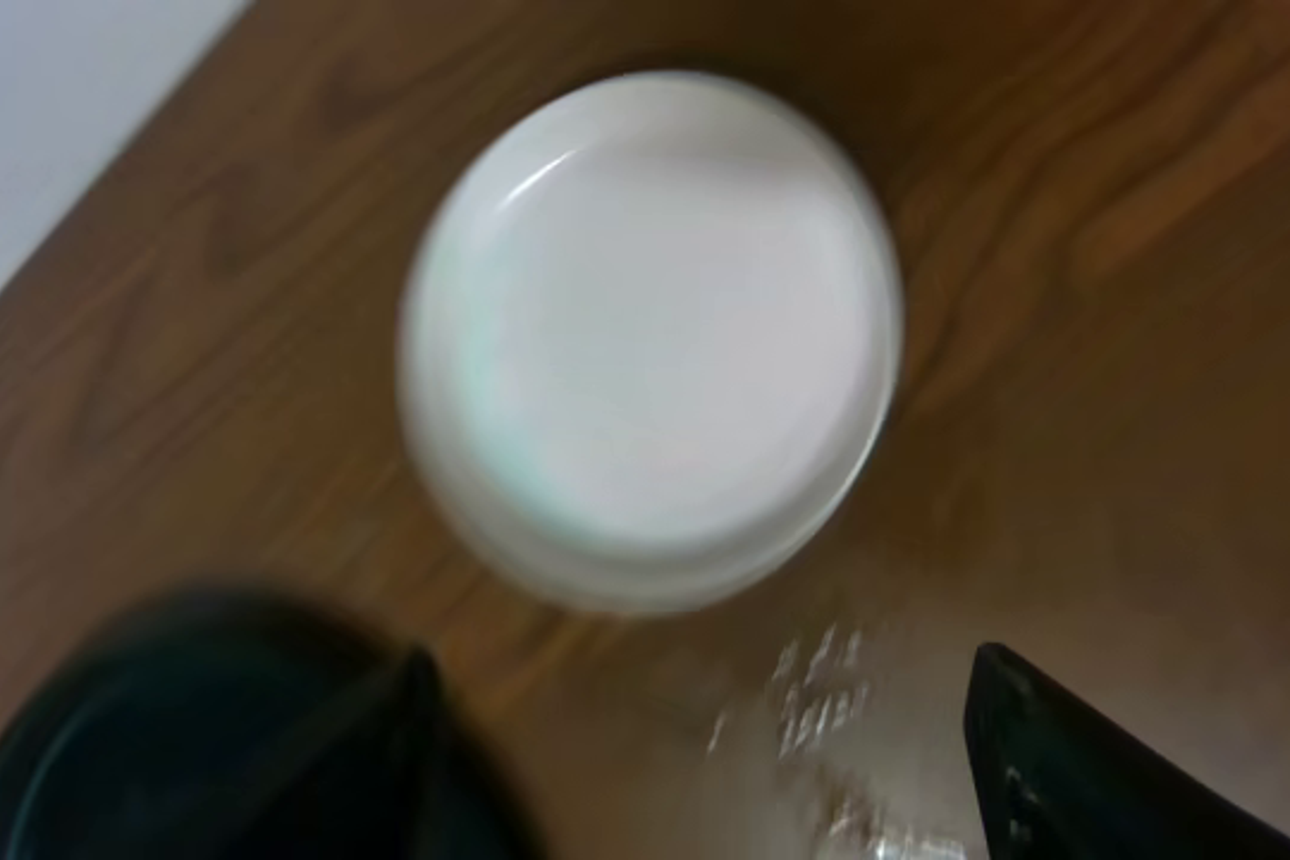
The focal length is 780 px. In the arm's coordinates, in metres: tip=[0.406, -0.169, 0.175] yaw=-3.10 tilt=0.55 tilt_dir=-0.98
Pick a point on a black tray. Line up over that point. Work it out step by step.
Black tray: at (149, 715)
Spot straight below the gripper: (858, 544)
Error right in the picture ≈ -0.335 m
Error up in the picture ≈ -0.097 m
Picture right, in the arm's axes = (cos(yaw), sin(yaw)) = (cos(-3.10), sin(-3.10)) = (-0.999, -0.042)
Picture up, in the arm's axes = (-sin(yaw), cos(yaw)) = (0.042, -0.999)
Move = error right * picture right + error up * picture up = -0.335 * (-0.999, -0.042) + (-0.097) * (0.042, -0.999) = (0.331, 0.111) m
Goal = tip + move = (0.406, -0.169) + (0.331, 0.111) = (0.737, -0.058) m
Distance to move = sqrt(0.331^2 + 0.111^2) = 0.349 m
Lined up to begin with (within 0.02 m)? 0.349 >= 0.02, so no
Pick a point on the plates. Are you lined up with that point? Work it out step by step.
Plates: at (653, 335)
Spot straight below the gripper: (858, 544)
Error right in the picture ≈ -0.076 m
Error up in the picture ≈ 0.076 m
Picture right, in the arm's axes = (cos(yaw), sin(yaw)) = (cos(-3.10), sin(-3.10)) = (-0.999, -0.042)
Picture up, in the arm's axes = (-sin(yaw), cos(yaw)) = (0.042, -0.999)
Move = error right * picture right + error up * picture up = -0.076 * (-0.999, -0.042) + 0.076 * (0.042, -0.999) = (0.079, -0.073) m
Goal = tip + move = (0.406, -0.169) + (0.079, -0.073) = (0.485, -0.242) m
Distance to move = sqrt(0.079^2 + (-0.073)^2) = 0.108 m
Lined up (within 0.02 m)? 0.108 >= 0.02, so no
